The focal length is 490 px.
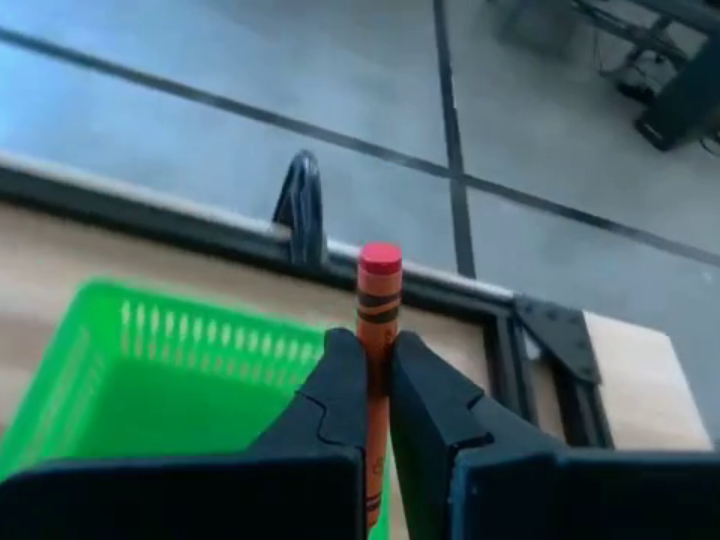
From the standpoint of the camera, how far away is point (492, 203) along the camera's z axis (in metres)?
1.972

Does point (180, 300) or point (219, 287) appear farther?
point (219, 287)

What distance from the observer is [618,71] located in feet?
10.736

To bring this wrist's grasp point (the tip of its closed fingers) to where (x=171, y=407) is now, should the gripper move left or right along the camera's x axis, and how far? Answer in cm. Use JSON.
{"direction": "left", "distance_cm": 10.5}

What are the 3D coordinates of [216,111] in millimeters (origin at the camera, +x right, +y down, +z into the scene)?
(-518, -571, 1730)

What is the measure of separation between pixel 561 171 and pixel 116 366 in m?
2.374

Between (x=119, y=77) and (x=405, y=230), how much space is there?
1.134 meters

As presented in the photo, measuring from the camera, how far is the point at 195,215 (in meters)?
0.314

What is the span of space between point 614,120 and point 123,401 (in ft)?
10.464

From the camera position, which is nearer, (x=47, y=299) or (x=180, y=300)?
(x=180, y=300)

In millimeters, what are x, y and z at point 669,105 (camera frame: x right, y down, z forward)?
(1739, -925, 2789)

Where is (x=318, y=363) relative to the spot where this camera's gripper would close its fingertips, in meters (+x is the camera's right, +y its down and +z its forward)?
(-0.013, -0.001, -0.022)

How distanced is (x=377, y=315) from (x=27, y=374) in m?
0.226

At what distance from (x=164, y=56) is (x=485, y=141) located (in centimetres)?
139.5

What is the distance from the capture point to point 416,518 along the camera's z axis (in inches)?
3.07

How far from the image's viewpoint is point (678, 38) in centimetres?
325.0

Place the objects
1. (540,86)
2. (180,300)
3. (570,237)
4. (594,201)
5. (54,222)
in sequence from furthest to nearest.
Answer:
1. (540,86)
2. (594,201)
3. (570,237)
4. (54,222)
5. (180,300)

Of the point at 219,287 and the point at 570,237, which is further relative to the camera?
the point at 570,237

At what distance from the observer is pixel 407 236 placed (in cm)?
168.6

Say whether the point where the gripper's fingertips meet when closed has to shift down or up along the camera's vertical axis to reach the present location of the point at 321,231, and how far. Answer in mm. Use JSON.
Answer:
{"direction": "up", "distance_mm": 43}

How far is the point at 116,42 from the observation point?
174.7cm

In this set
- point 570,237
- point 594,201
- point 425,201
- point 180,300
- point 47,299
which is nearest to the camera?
point 180,300

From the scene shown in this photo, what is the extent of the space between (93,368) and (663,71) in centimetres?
403.9

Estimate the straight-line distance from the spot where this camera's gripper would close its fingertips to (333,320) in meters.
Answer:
0.213

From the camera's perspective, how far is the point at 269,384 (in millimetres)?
272

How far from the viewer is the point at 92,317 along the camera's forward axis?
0.727 ft

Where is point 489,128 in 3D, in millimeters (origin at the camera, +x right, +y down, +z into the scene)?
(608, -667, 2313)
